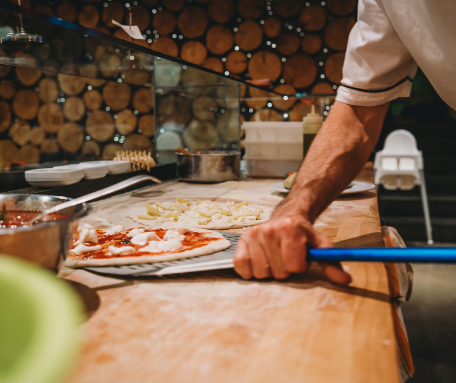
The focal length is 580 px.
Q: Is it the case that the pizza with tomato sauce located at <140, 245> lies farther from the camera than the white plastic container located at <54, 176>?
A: no
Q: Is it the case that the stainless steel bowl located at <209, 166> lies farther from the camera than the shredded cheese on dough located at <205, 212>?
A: yes
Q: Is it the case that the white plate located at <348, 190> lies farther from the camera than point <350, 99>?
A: yes
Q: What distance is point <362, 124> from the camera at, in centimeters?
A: Roughly 124.7 centimeters from the viewpoint.
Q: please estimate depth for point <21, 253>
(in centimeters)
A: Looks like 84.9 centimeters.
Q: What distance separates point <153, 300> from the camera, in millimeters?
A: Roughly 914 millimeters.
